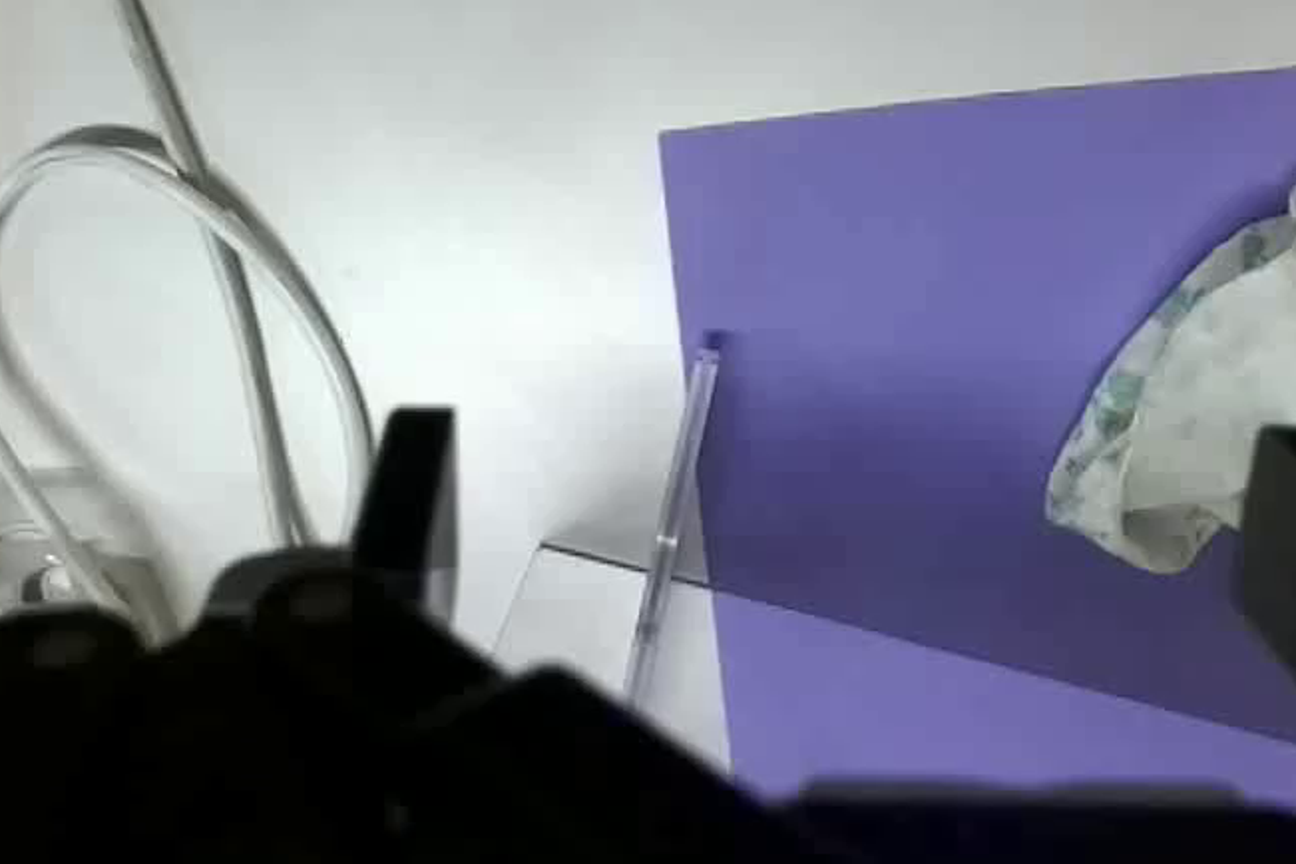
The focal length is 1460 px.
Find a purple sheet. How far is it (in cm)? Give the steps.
Position in the image: (934, 249)
Opposite edges: (969, 655), (1046, 91)
Size in pixels = √((1046 − 969)² + (655 − 91)²) = 569 px
Real size ≈ 21.6 cm
Distance from the camera = focal length × real size ÷ size in pixels = 1460 × 21.6 ÷ 569 = 55.4 cm
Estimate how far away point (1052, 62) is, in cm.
50.6
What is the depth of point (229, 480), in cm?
59.4
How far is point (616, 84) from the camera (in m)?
0.531
